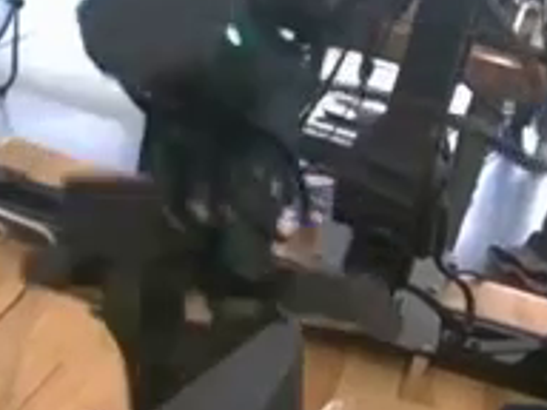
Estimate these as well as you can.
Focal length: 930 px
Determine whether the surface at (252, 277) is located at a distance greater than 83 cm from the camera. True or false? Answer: false
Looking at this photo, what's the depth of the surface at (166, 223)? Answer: 38.5 cm
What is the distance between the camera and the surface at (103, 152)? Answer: 326.1 cm
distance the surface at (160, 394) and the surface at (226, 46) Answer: 15.6 cm
